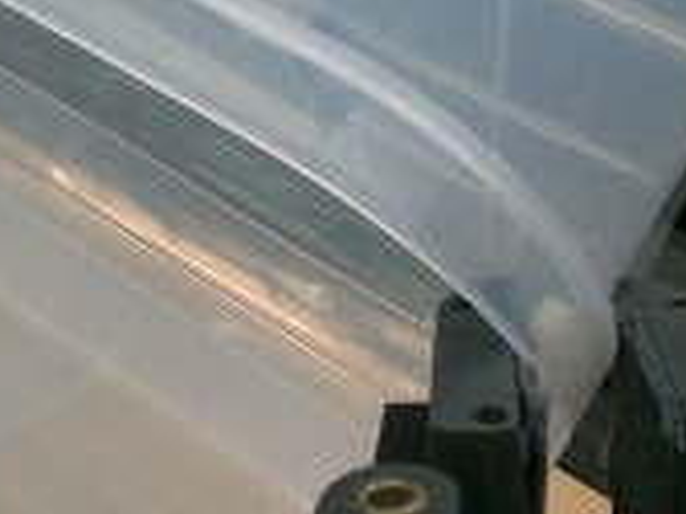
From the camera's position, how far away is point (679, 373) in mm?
79

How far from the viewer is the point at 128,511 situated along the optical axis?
22.9 cm

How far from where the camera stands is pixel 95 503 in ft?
0.757

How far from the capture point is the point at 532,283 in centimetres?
9.1

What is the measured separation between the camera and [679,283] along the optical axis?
159.5 centimetres
